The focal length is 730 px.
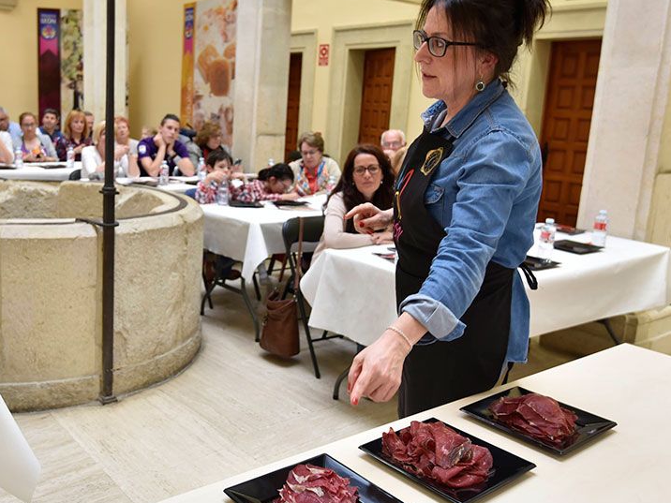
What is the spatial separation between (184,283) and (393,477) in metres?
2.72

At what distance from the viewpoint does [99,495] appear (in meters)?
2.77

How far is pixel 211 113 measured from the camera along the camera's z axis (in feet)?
37.3

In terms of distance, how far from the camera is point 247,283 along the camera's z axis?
628 centimetres

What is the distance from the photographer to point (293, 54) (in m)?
11.6

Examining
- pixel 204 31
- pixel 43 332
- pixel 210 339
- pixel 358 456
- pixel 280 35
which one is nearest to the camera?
pixel 358 456

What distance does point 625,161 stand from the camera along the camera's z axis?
4.92 metres

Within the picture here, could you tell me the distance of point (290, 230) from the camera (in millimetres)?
4321

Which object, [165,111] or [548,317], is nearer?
[548,317]

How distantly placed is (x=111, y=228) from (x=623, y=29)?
135 inches

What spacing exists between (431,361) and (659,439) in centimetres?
52

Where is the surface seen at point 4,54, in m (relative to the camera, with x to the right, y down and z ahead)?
(-5.77, -3.45, 12.21)

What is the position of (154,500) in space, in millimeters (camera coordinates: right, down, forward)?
(-701, 967, 2737)

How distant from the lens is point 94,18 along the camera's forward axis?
1079 centimetres

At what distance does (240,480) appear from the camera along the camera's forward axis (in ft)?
4.33

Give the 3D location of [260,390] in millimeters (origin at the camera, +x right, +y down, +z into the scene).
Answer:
(-417, 765, 3979)

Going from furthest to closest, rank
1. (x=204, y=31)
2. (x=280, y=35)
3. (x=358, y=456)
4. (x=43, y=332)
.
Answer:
(x=204, y=31), (x=280, y=35), (x=43, y=332), (x=358, y=456)

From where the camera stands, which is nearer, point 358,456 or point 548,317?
point 358,456

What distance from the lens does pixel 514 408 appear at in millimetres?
1694

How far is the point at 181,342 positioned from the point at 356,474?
2.87 m

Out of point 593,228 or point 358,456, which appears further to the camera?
point 593,228

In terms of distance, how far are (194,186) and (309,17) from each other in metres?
5.69

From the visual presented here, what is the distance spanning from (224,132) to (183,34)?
201 cm
